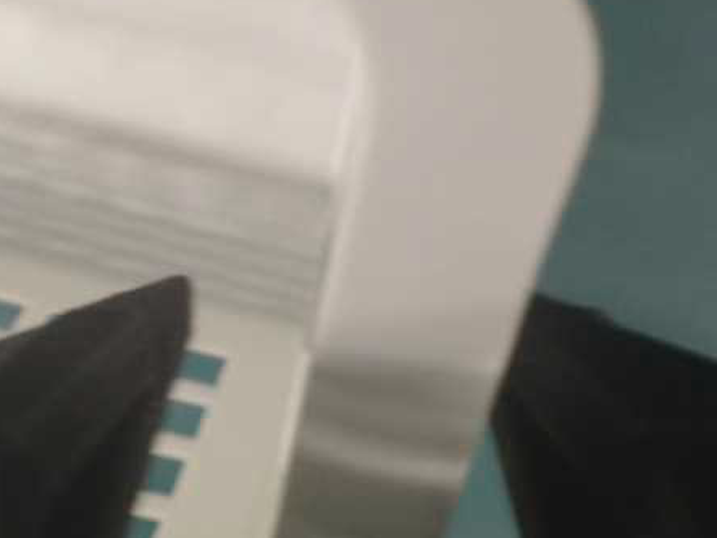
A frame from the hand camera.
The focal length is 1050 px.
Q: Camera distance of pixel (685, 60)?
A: It's roughly 19.6 centimetres from the lens.
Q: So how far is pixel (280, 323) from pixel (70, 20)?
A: roughly 7.8 centimetres
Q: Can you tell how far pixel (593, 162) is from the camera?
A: The depth is 20.8 centimetres.
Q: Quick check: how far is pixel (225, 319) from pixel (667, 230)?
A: ~9.5 centimetres
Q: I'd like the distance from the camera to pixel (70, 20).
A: Its depth is about 20.6 centimetres.
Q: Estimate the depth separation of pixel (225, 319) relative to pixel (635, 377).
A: Something like 12.5 centimetres.
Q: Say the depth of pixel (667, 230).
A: That's 21.3 centimetres.
